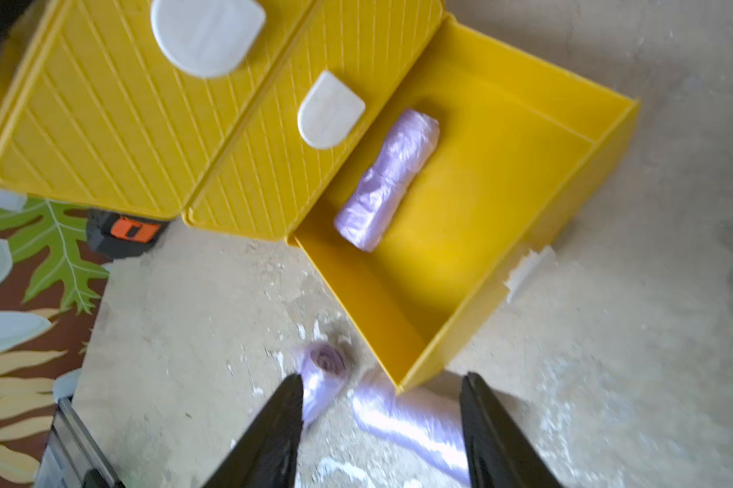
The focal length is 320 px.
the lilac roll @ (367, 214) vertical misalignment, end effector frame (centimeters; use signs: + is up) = -2.9
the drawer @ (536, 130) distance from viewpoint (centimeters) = 23.2
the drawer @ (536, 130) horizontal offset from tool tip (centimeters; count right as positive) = +11.1
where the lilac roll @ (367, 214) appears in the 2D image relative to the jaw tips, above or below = above
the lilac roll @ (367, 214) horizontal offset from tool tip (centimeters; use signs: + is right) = -1.1
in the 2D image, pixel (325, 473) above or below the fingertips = below
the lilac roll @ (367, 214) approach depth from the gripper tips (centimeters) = 16.2
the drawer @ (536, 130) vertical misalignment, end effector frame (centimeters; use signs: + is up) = +3.1
